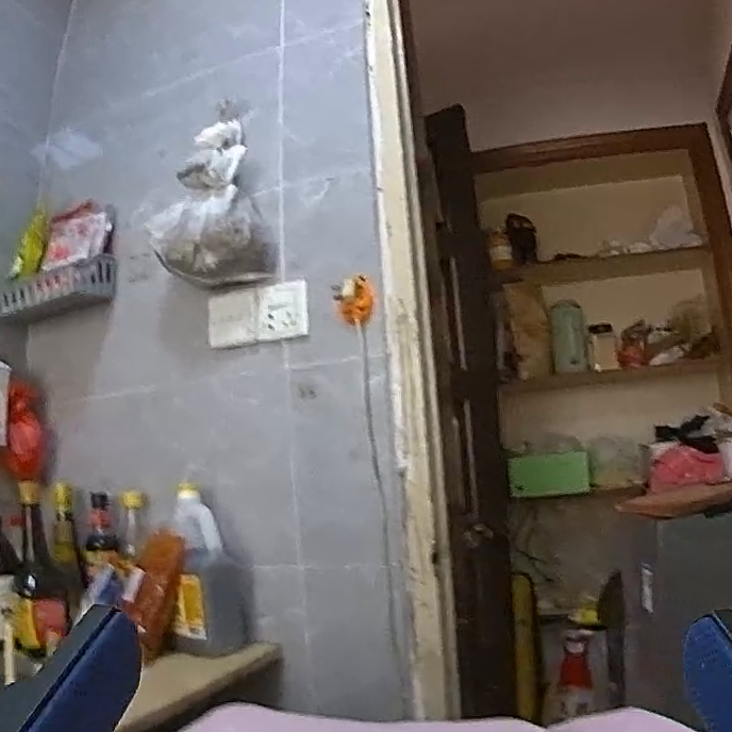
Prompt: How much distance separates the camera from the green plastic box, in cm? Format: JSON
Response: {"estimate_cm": 201.4}

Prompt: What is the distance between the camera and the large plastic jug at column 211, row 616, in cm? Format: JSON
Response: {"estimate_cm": 88.1}

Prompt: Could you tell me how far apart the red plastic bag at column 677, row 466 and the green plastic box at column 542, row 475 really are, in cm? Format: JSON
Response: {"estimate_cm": 42.8}

